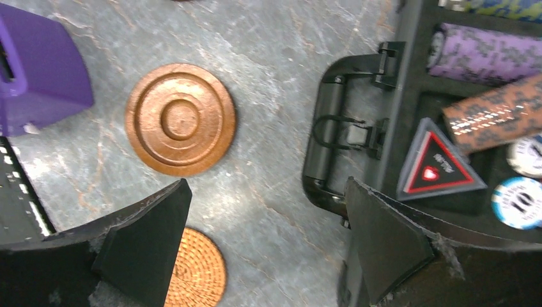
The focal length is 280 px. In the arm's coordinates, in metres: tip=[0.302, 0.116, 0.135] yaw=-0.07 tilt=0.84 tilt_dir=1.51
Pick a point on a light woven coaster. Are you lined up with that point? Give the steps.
Light woven coaster: at (198, 276)
Going straight down, the gripper lands at: (269, 165)
Gap right in the image ≈ -0.072 m
Gap up in the image ≈ -0.113 m
Image right, in the arm's axes = (cos(yaw), sin(yaw)) = (cos(-0.07), sin(-0.07)) = (0.998, -0.070)
Image up, in the arm's axes = (-sin(yaw), cos(yaw)) = (0.070, 0.998)
Move = gap right · image right + gap up · image up = -0.072 · (0.998, -0.070) + (-0.113) · (0.070, 0.998) = (-0.080, -0.108) m
Goal = tip + move = (0.302, 0.116) + (-0.080, -0.108) = (0.222, 0.008) m
Length of the move = √((-0.080)² + (-0.108)²) = 0.134 m
Lined up (within 0.02 m)? 0.134 ≥ 0.02, so no
